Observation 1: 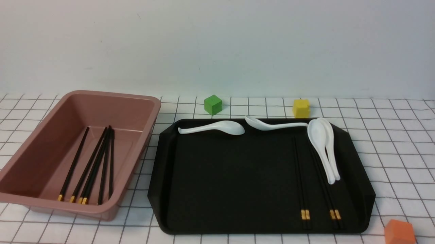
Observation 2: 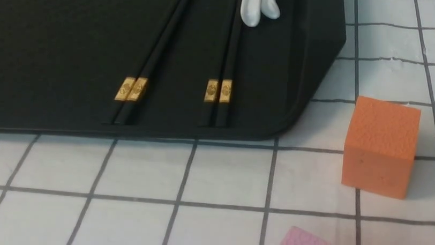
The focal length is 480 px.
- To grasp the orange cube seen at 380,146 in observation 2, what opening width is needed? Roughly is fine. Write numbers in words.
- Three centimetres.
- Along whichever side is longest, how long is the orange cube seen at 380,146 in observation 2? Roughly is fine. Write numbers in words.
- Five centimetres.
